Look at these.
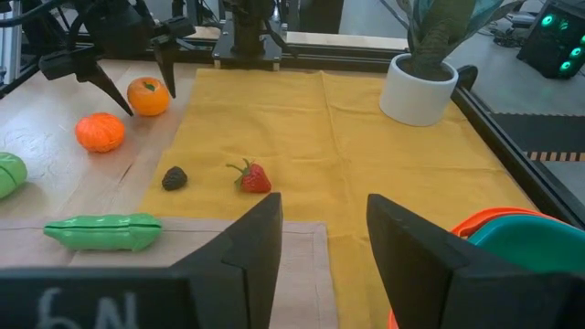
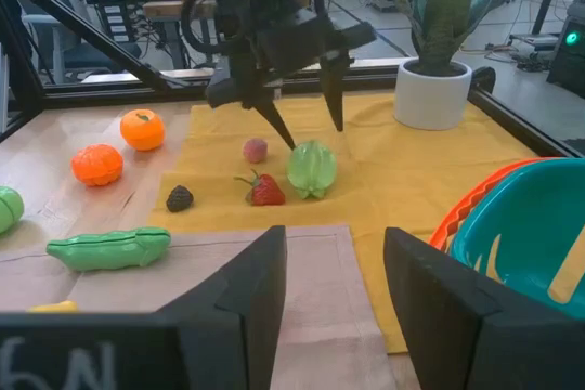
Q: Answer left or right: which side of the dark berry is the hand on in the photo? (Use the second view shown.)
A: right
